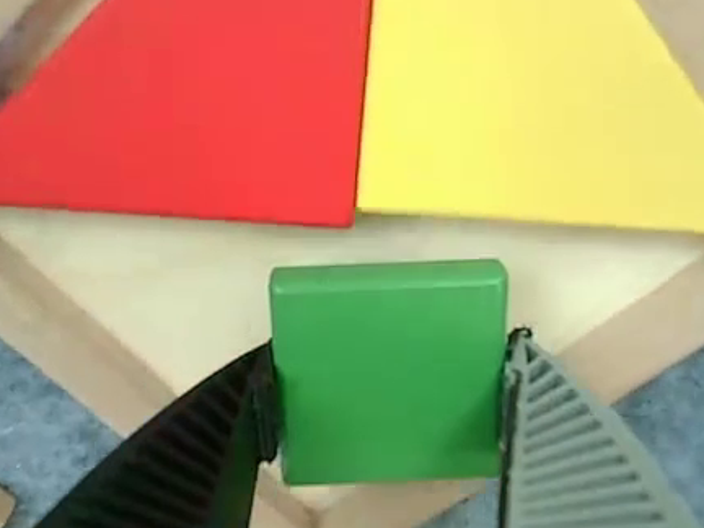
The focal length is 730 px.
- What's the camera's distance to the spot at [149, 20]?
- About 4.1 in
- What's the camera's distance to the spot at [690, 127]?
- About 4.4 in
- What's the camera's distance to the spot at [20, 514]?
- About 6.3 in
- What's the camera's distance to the spot at [618, 287]?
- About 5.2 in
- What's the camera's distance to the spot at [180, 300]?
- About 5.3 in
- What's the camera's distance to the spot at [554, 224]?
- About 4.7 in
- What is the distance between the camera and the spot at [36, 80]?
- About 4.2 in
